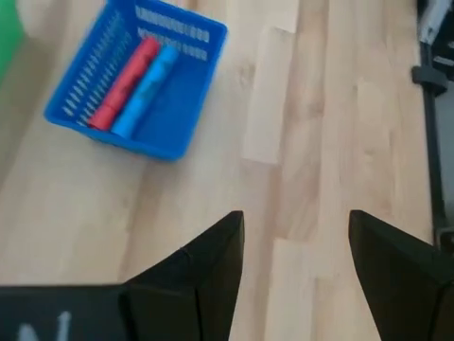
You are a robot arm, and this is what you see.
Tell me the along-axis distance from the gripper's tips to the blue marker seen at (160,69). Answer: 242 mm
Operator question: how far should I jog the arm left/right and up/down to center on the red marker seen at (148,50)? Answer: 142 mm to the left / 68 mm up
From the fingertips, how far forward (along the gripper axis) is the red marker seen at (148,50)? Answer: 252 mm
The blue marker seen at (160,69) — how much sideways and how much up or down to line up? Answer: 127 mm to the left / 49 mm up
